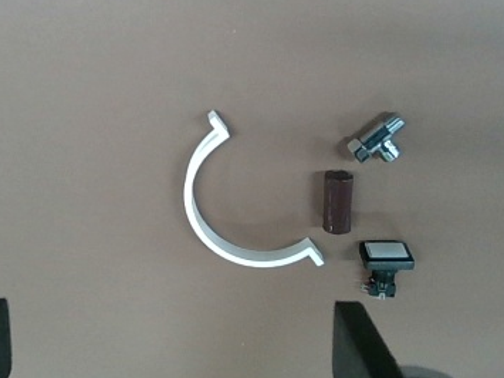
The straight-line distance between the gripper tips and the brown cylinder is 16.2 inches.
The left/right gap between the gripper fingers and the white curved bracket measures 4.5 inches to the right.
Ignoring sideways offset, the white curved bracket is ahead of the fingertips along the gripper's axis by 16.1 inches.
